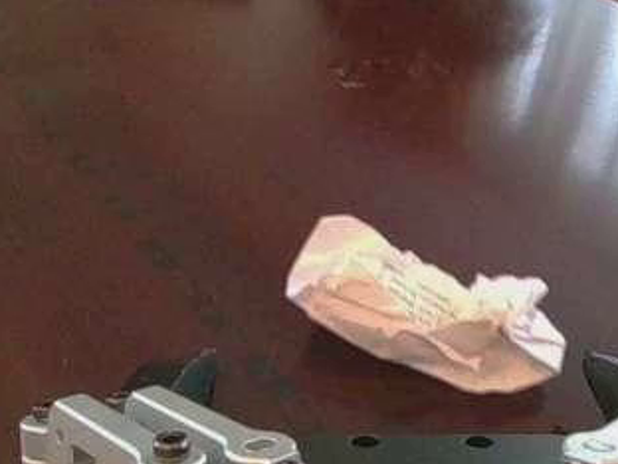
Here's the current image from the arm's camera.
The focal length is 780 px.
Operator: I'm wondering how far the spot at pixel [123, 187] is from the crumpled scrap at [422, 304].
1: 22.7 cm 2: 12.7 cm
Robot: 2
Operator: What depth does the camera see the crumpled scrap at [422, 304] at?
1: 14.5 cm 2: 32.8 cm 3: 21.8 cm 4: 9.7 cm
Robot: 3
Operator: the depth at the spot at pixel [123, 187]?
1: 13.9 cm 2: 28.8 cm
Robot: 2
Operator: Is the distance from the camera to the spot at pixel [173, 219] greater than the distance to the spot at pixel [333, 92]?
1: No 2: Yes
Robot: 1
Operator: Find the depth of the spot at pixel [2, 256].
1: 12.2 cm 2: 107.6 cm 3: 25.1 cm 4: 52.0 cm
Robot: 3
